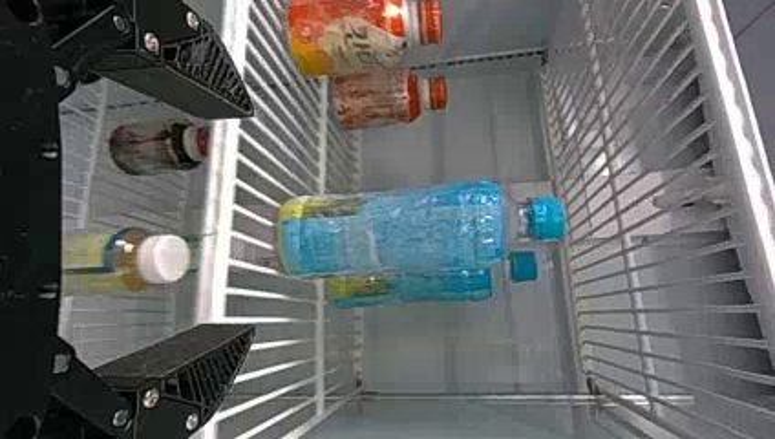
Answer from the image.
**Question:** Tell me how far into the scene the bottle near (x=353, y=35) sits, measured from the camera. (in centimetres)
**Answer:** 32

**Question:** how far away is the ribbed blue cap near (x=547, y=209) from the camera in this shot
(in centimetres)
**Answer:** 28

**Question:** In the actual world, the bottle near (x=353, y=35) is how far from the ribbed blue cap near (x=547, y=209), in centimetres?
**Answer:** 20

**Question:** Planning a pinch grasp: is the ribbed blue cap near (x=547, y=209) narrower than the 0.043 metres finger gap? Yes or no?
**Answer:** Yes

